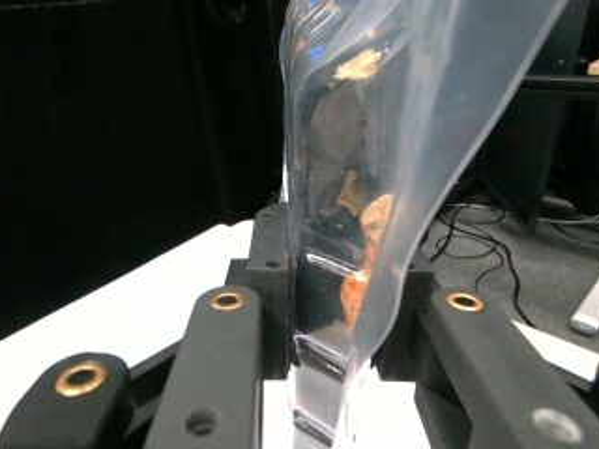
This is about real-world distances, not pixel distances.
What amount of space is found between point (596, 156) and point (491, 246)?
0.56 meters

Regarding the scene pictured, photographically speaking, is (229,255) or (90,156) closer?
(229,255)

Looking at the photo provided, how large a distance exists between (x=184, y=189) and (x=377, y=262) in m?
1.32

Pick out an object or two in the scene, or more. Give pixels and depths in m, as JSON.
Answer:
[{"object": "bag", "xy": [360, 188], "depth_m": 0.076}]

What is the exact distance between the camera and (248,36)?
1.37 m

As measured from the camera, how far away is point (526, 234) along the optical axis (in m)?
1.73

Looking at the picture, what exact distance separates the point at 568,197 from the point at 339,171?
2126 millimetres

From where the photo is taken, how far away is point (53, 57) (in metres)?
0.99

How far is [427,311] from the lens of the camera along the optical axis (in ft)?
0.25

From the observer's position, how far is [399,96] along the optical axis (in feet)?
0.22

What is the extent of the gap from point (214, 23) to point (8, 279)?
0.95 meters

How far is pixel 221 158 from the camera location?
1.40 metres

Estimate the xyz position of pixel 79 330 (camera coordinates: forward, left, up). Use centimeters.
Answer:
(45.5, 25.1, -12.1)

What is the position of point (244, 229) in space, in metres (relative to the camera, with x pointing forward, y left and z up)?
(0.624, 0.085, -0.007)

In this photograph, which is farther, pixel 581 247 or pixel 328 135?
pixel 581 247

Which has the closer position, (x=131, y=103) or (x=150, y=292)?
(x=150, y=292)

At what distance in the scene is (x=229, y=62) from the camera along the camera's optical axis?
52.92 inches

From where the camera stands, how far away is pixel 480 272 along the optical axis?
5.084 feet
